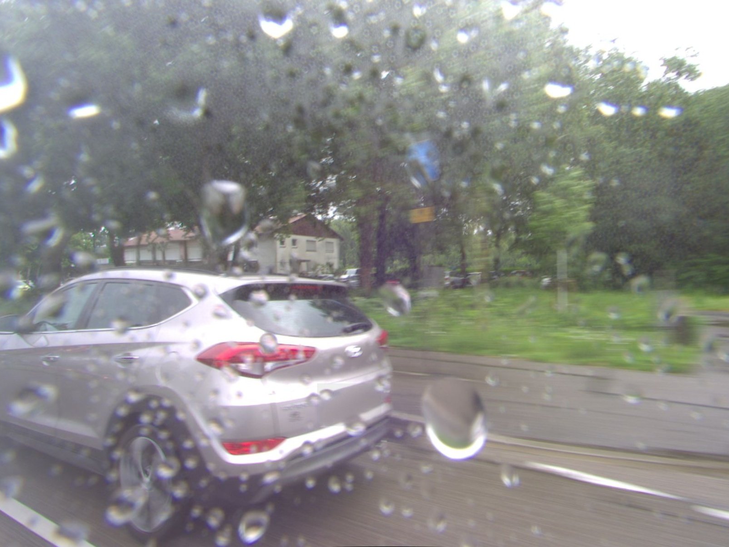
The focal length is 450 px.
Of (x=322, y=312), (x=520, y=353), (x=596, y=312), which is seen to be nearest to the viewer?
(x=322, y=312)

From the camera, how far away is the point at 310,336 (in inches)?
97.5

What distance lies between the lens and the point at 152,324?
3.17 m

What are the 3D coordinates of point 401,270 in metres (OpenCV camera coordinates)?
(5.12, -0.29, 61.19)

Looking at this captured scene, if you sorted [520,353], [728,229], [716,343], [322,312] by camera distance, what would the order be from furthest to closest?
[728,229], [716,343], [520,353], [322,312]

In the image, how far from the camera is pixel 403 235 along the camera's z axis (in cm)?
1957

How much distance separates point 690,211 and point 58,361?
88.9 feet

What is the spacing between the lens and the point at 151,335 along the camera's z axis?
9.57ft

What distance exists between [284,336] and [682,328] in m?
8.03

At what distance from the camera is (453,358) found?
318 inches

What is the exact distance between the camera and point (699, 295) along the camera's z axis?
771 inches

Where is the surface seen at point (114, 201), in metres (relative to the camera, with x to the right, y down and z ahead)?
(-8.48, -2.35, 15.70)

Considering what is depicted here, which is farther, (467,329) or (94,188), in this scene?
(94,188)

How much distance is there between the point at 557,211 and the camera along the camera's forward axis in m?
14.9

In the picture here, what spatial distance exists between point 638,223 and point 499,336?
64.2 feet

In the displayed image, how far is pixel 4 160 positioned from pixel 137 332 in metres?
18.1

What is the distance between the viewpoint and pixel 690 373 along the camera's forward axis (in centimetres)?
646

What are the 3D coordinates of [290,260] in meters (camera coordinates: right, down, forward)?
(-9.01, -1.52, 55.09)

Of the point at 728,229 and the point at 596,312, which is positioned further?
the point at 728,229

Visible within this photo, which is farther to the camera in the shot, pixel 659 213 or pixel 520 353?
pixel 659 213

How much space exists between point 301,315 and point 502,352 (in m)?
6.51

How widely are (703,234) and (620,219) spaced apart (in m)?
3.90

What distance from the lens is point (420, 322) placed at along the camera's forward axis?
1028cm
